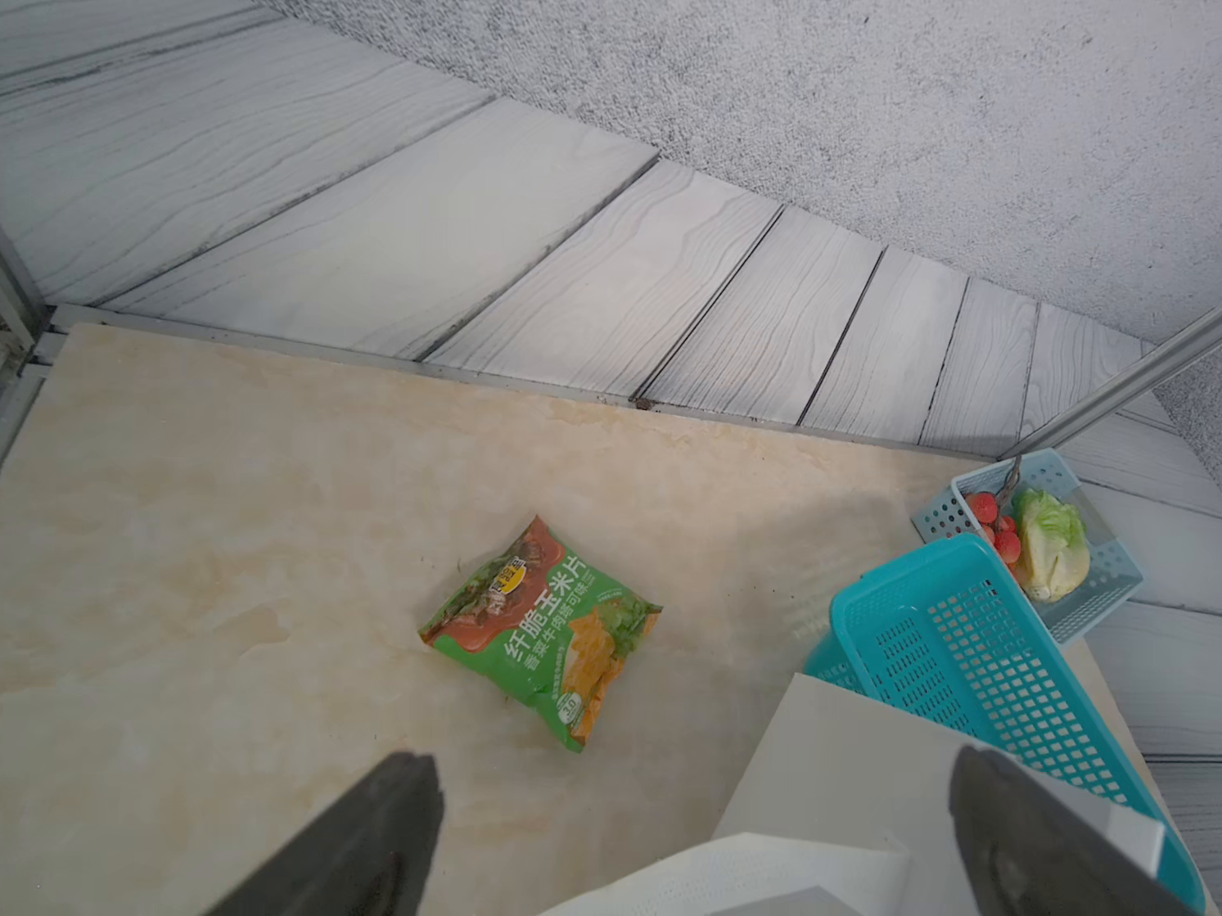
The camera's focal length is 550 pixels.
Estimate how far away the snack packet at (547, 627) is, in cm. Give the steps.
True size ≈ 13.3 cm
Edge pixels: (473, 573), (615, 677)
Size in the image = √((615 - 473)² + (677 - 573)²) = 176 px
Depth = focal length × true size / size in the image = 550 × 13.3 / 176 = 41.6 cm
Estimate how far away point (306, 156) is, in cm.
36.8
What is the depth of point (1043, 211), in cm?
53.0
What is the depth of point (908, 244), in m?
0.532
